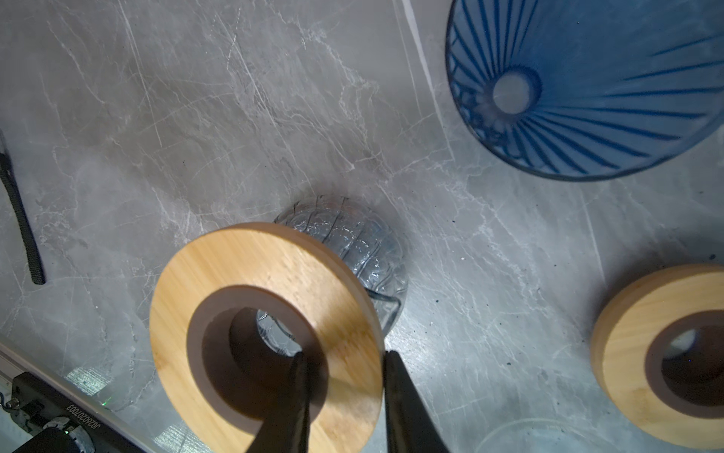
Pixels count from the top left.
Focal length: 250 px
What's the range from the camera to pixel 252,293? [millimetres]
around 91 mm
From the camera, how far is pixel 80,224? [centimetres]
around 25.3 cm
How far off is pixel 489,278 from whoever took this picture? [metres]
around 0.179 m
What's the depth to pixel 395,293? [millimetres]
around 189 mm
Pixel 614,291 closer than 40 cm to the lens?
yes
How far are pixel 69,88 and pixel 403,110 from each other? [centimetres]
around 30.0 cm
